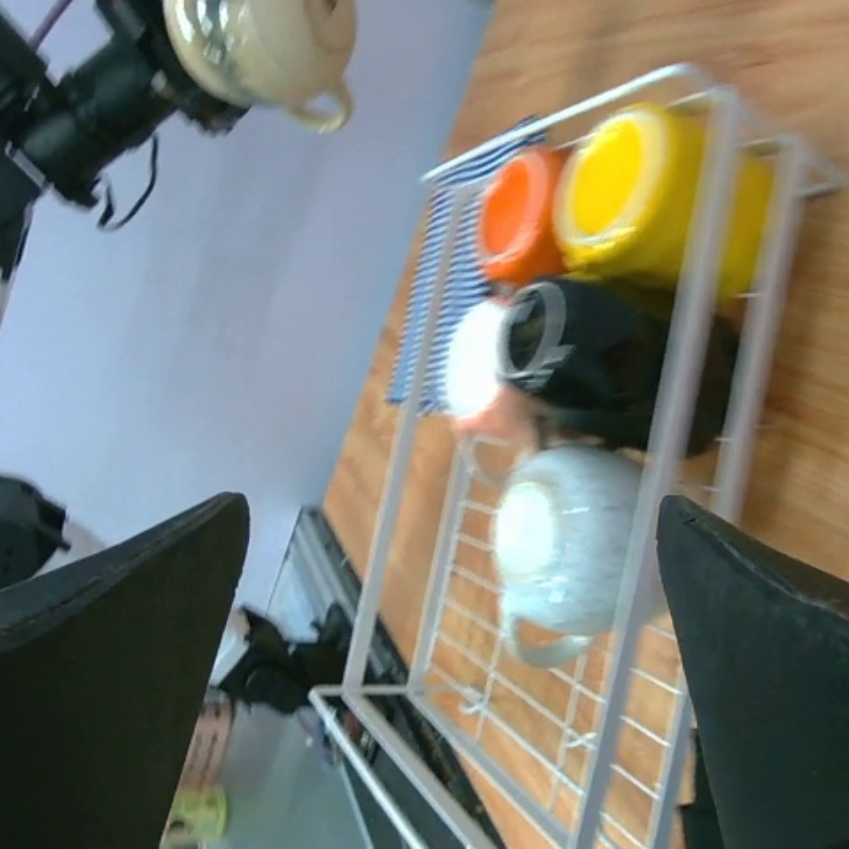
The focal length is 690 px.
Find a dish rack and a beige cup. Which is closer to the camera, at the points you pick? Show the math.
Dish rack: pixel (561, 764), depth ≈ 46.6 cm
Beige cup: pixel (250, 52), depth ≈ 39.5 cm
Depths: 39.5 < 46.6
Closer to the camera: beige cup
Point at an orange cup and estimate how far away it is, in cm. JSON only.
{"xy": [517, 248], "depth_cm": 40.2}
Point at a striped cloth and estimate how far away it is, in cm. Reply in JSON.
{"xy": [467, 287], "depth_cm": 69.1}
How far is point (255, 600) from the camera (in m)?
1.008
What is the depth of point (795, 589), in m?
0.092
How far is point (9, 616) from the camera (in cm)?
8.1
